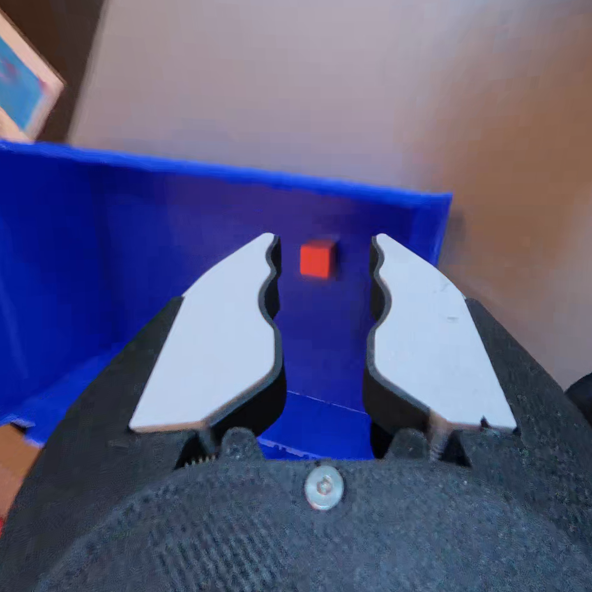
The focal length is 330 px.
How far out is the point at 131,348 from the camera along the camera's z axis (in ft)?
0.273

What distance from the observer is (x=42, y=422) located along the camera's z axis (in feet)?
0.930

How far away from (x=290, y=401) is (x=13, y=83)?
13.69 inches

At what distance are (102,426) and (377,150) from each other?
19.6 centimetres

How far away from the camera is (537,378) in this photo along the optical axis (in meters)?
0.069

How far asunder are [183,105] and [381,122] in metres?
0.143

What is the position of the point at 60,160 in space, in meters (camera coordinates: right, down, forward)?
(-0.178, -0.106, 0.262)

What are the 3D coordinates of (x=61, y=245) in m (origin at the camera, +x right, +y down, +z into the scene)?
(-0.186, -0.044, 0.282)

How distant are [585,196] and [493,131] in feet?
0.209

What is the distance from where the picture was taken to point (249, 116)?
21.9cm

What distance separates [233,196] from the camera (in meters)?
0.245

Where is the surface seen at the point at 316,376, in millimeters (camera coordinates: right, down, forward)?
(20, 65, 289)

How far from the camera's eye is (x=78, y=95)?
0.260 metres

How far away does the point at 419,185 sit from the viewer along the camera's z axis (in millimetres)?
198

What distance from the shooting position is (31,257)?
0.266 m

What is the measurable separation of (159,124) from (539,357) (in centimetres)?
31.8

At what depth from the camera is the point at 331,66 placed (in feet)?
0.615

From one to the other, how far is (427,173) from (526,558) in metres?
0.194
